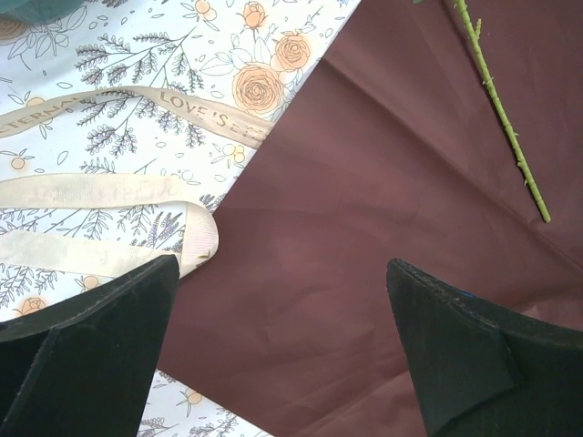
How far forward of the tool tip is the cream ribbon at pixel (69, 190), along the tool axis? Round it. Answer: About 10 cm.
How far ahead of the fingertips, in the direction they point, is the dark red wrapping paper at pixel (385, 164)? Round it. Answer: Around 14 cm to go.
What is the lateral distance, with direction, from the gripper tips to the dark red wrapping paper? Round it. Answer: Estimate: 8 cm right.
